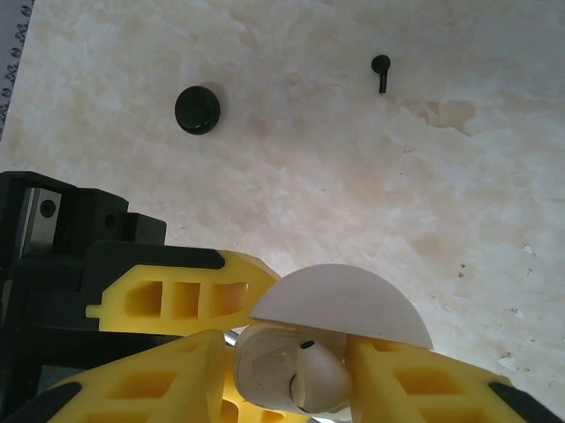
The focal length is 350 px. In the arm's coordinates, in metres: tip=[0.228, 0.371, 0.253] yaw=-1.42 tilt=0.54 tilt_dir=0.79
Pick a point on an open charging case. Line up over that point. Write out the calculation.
Open charging case: at (257, 361)
Going straight down, the gripper lands at: (285, 346)
Offset right in the picture ~ -0.005 m
Offset up in the picture ~ -0.002 m
Picture right, in the arm's axes = (cos(yaw), sin(yaw)) = (cos(-1.42), sin(-1.42)) = (0.150, -0.989)
Picture up, in the arm's axes = (-sin(yaw), cos(yaw)) = (0.989, 0.150)
Move = offset right * picture right + offset up * picture up = -0.005 * (0.150, -0.989) + (-0.002) * (0.989, 0.150) = (-0.003, 0.005) m
Goal = tip + move = (0.228, 0.371) + (-0.003, 0.005) = (0.225, 0.376) m
Length of the move = sqrt((-0.003)**2 + 0.005**2) = 0.006 m
Already lined up (within 0.02 m)? 0.006 < 0.02, so yes
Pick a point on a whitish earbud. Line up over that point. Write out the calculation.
Whitish earbud: at (313, 374)
Going straight down, the gripper lands at: (285, 346)
Offset right in the picture ~ 0.011 m
Offset up in the picture ~ -0.002 m
Picture right, in the arm's axes = (cos(yaw), sin(yaw)) = (cos(-1.42), sin(-1.42)) = (0.150, -0.989)
Picture up, in the arm's axes = (-sin(yaw), cos(yaw)) = (0.989, 0.150)
Move = offset right * picture right + offset up * picture up = 0.011 * (0.150, -0.989) + (-0.002) * (0.989, 0.150) = (0.000, -0.011) m
Goal = tip + move = (0.228, 0.371) + (0.000, -0.011) = (0.228, 0.360) m
Length of the move = sqrt(0.000**2 + (-0.011)**2) = 0.011 m
Already lined up (within 0.02 m)? 0.011 < 0.02, so yes
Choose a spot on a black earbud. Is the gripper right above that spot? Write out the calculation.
Black earbud: at (380, 72)
Going straight down, the gripper lands at: (285, 346)
Offset right in the picture ~ 0.009 m
Offset up in the picture ~ 0.155 m
Picture right, in the arm's axes = (cos(yaw), sin(yaw)) = (cos(-1.42), sin(-1.42)) = (0.150, -0.989)
Picture up, in the arm's axes = (-sin(yaw), cos(yaw)) = (0.989, 0.150)
Move = offset right * picture right + offset up * picture up = 0.009 * (0.150, -0.989) + 0.155 * (0.989, 0.150) = (0.155, 0.014) m
Goal = tip + move = (0.228, 0.371) + (0.155, 0.014) = (0.383, 0.385) m
Length of the move = sqrt(0.155**2 + 0.014**2) = 0.156 m
Lined up (within 0.02 m)? 0.156 >= 0.02, so no
